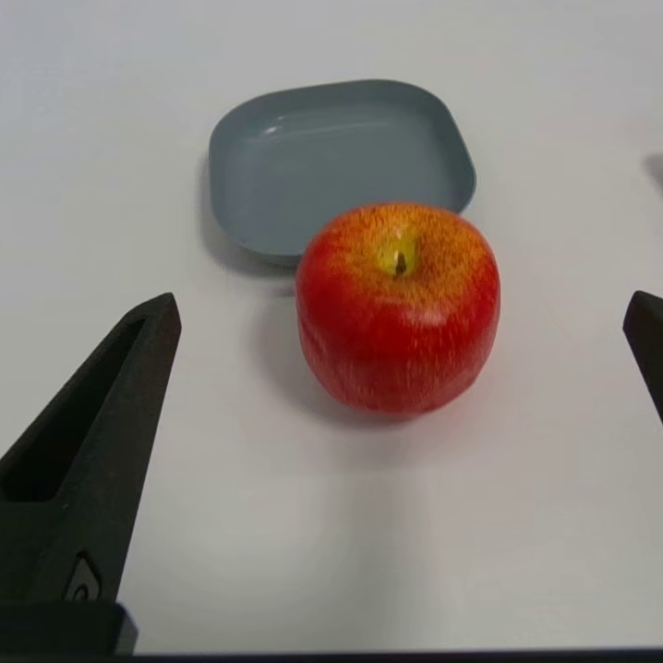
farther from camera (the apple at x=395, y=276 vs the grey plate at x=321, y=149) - The grey plate
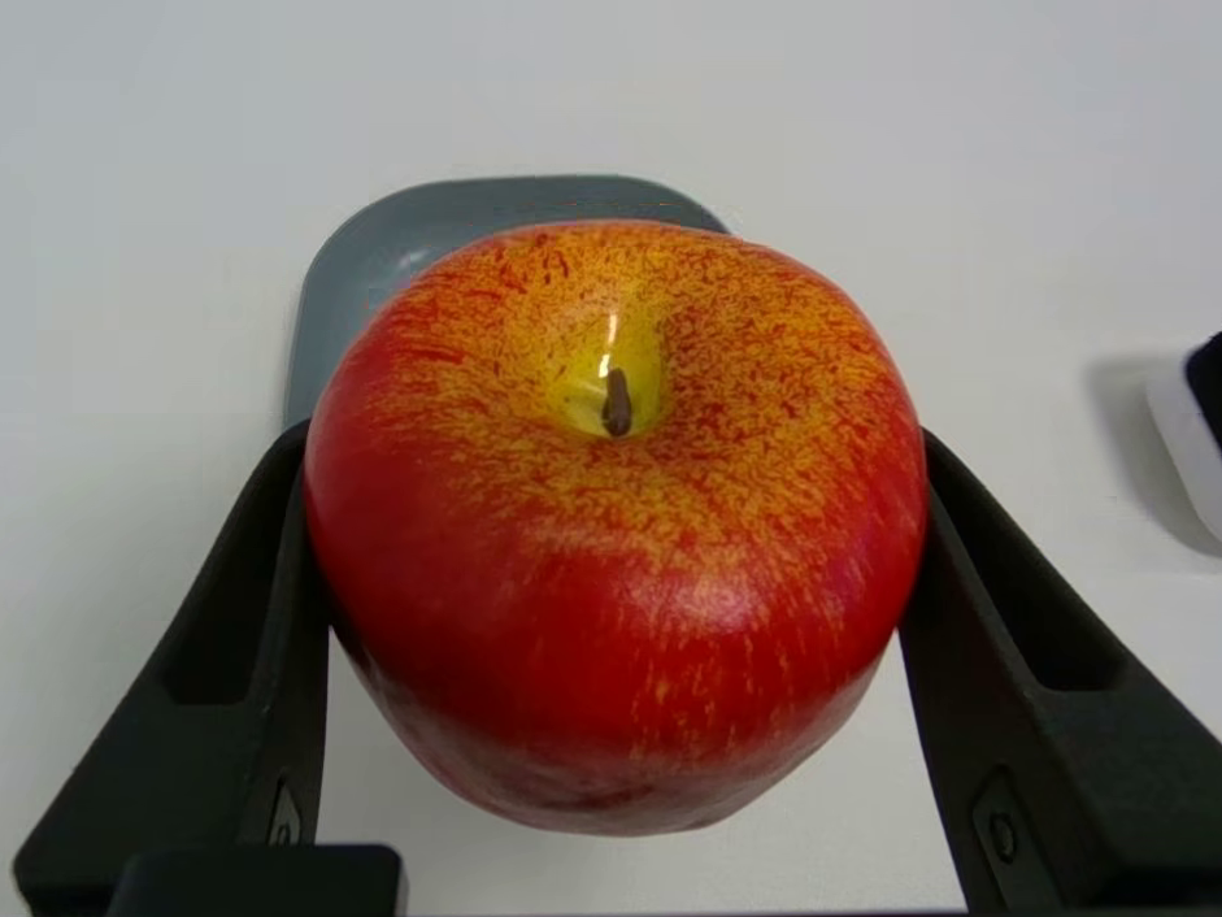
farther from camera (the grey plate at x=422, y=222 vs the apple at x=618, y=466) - The grey plate
